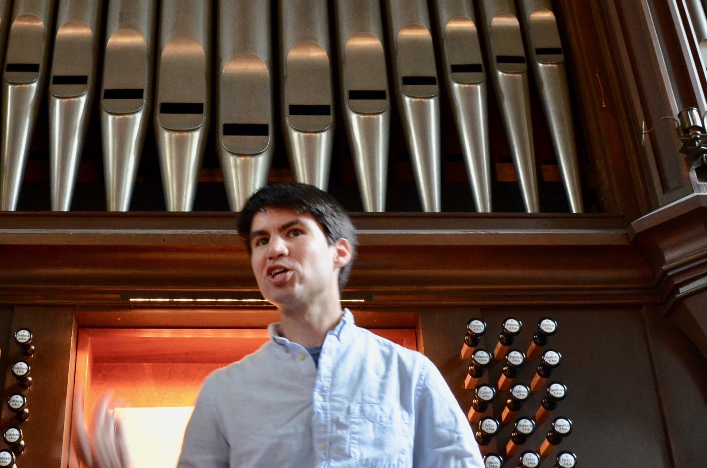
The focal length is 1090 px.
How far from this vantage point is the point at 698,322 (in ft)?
11.7

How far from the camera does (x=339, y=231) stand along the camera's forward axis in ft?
8.49

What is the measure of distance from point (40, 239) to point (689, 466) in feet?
7.24

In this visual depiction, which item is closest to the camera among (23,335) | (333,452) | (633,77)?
(333,452)

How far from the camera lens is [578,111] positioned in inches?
172

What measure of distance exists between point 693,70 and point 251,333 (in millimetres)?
1901

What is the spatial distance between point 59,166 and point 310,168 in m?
0.92

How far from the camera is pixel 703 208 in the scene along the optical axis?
3590 millimetres

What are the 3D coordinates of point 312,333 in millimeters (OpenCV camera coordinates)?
(-93, 221, 2401)

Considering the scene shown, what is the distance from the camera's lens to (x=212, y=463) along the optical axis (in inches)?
89.4

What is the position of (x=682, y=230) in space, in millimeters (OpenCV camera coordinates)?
(1075, -14, 3650)

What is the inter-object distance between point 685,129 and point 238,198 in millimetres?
1561

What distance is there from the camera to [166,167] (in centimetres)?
392

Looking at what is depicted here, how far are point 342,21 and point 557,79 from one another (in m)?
0.91

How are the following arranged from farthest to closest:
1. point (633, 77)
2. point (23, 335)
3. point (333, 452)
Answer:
point (633, 77) > point (23, 335) > point (333, 452)

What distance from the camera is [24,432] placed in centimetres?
335

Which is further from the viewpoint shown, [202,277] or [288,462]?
[202,277]

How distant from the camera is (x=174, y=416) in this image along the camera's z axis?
12.0ft

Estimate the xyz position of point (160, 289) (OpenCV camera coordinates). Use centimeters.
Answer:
(-65, 19, 361)

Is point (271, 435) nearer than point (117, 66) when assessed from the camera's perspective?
Yes

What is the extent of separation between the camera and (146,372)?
3.81m

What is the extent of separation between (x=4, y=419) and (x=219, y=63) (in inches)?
67.9
